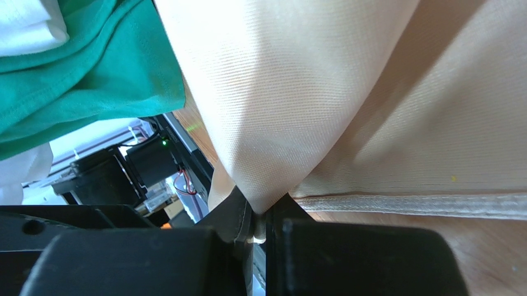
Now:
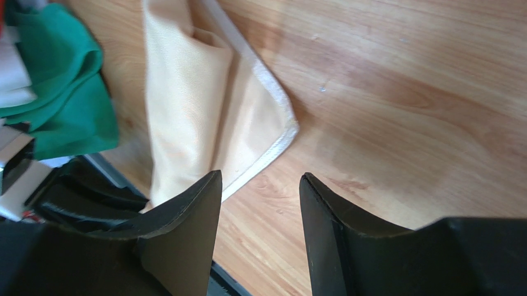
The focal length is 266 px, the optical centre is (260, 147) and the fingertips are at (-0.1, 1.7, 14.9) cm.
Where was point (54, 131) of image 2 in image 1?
[97, 89]
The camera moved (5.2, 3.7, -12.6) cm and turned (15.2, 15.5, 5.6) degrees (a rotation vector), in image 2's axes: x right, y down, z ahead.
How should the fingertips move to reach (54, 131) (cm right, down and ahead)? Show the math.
Match in image 1: (97, 89)
Lens distortion: small
Corrected for the turn = (97, 89) rotated by (-15.2, -15.5, -5.6) degrees = (-24, 179)
Shift in x = -24 − 54 = -78 px
Pixels from centre = -24 − 260 = -284 px
Depth = (focal length × move right − pixels from centre × move ahead) ÷ shift = (266 × 5.2 − (-284) × (-12.6)) ÷ (-78) = (1383.2 − 3578.4) ÷ (-78) = -2195.2 ÷ (-78) = 28.1 cm
Right of the camera ≈ -22.0 cm
Down from the camera ≈ -1.7 cm
Offset = (right, down, depth) − fingertips = (-22.0, -1.7, 28.1) − (-0.1, 1.7, 14.9) = (-21.9, -3.4, 13.2) cm
Would closing now pinch that exact spot? no
